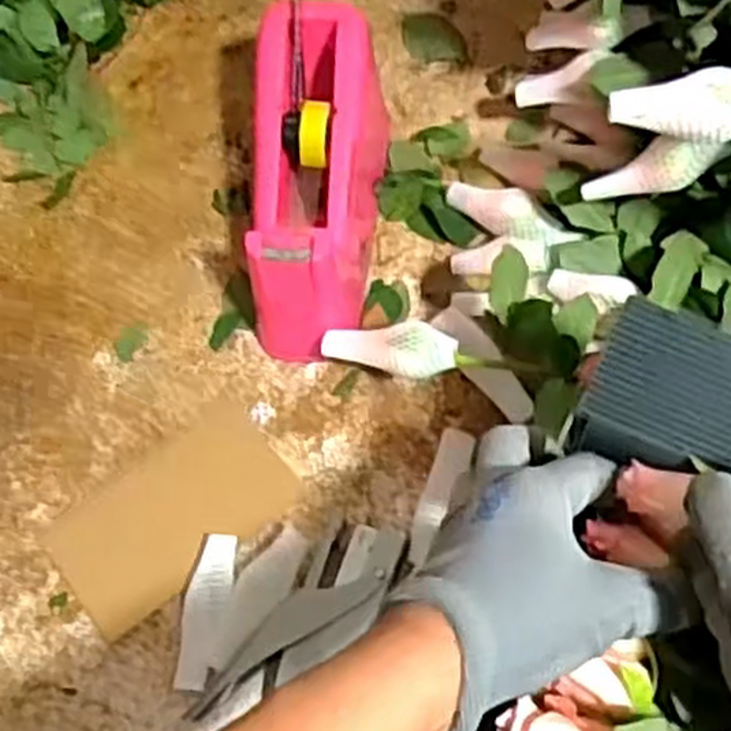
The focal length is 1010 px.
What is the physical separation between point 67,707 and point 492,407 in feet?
0.984

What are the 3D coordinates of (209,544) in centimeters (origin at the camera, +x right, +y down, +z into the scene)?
(-9.0, 10.4, 59.0)

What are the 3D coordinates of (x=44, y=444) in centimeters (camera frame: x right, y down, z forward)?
(-19.6, 4.9, 63.2)

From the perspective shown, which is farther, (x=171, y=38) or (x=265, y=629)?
(x=171, y=38)

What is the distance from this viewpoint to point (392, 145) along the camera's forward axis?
698mm

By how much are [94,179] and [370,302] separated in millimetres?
213

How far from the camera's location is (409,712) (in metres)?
0.349

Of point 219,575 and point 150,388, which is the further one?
point 150,388

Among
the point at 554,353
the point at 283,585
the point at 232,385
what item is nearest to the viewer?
the point at 554,353

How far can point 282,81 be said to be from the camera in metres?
0.618

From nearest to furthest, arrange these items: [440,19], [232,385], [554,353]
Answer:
[554,353]
[232,385]
[440,19]

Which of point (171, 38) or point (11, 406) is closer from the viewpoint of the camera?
point (11, 406)

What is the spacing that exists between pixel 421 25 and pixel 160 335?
30.1cm

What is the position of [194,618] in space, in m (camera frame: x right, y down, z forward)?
(-0.096, 0.143, 0.575)

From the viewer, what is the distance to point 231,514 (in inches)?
23.65

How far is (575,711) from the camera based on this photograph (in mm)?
392

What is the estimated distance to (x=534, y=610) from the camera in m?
0.358

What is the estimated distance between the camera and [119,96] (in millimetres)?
733

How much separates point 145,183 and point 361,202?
0.516ft

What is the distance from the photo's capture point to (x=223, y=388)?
64.3 cm

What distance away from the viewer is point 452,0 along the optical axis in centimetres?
74.9

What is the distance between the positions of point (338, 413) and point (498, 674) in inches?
11.68

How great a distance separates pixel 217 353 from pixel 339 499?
12.8 cm
